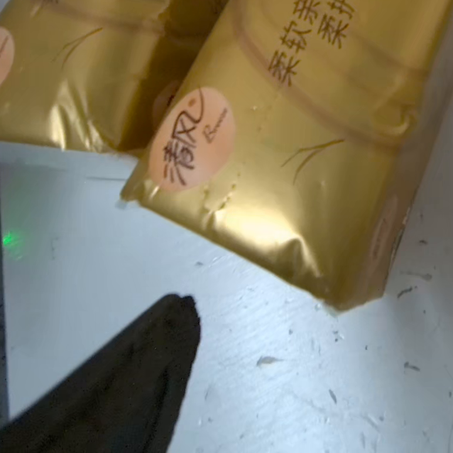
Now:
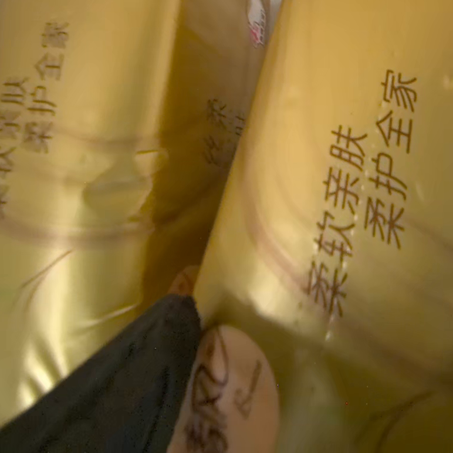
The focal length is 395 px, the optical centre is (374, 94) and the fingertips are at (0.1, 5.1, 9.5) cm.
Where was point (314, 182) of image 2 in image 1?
[287, 2]
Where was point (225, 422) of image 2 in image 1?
[194, 144]
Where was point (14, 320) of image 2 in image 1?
[55, 67]
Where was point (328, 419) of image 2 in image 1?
[268, 147]
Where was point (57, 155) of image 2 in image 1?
out of view
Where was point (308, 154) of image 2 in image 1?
out of view
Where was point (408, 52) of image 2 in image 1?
out of view
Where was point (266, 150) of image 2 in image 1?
out of view
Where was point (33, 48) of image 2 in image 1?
out of view
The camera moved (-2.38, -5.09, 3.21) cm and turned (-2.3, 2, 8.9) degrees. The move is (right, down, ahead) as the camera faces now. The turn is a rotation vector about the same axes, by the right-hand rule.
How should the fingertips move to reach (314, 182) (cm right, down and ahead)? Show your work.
Match in image 1: (287, 2)
Lens distortion: small
Without the rotation = (287, 2) rotated by (2.3, -2, -8.9) degrees = (257, 0)
Parallax in y = 0 - 182 = -182 px
Pixels from centre = 0 - 94 = -94 px
Depth = (focal length × move down - pixels from centre × move ahead) / parallax = (395 × (-5.09) - (-94) × 3.21) / (-182) = (-2010.55 - (-301.74)) / (-182) = -1708.81 / (-182) = 9.4 cm
Right of the camera = (x - centre x) × depth / focal length = (314 - 374) × 9.4 / 395 = -1.4 cm
Down from the camera = (y - centre y) × depth / focal length = (182 - 94) × 9.4 / 395 = 2.1 cm
Offset = (right, down, depth) - fingertips = (-1.4, 2.1, 9.4) - (0.1, 5.1, 9.5) = (-1.5, -3.0, -0.1) cm
Would the fingertips close on that exact spot? no
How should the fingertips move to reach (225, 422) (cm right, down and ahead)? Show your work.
Match in image 1: (194, 144)
Lens distortion: small
Without the rotation = (194, 144) rotated by (2.3, -2, -8.9) degrees = (187, 157)
Parallax in y = 157 - 422 = -265 px
Pixels from centre = 157 - 94 = 63 px
Depth = (focal length × move down - pixels from centre × move ahead) / parallax = (395 × (-5.09) - 63 × 3.21) / (-265) = (-2010.55 - 202.23) / (-265) = -2212.78 / (-265) = 8.4 cm
Right of the camera ≈ -3.2 cm
Down from the camera ≈ 6.5 cm
Offset = (right, down, depth) - fingertips = (-3.2, 6.5, 8.4) - (0.1, 5.1, 9.5) = (-3.3, 1.4, -1.1) cm
Would the fingertips close on that exact spot? maybe
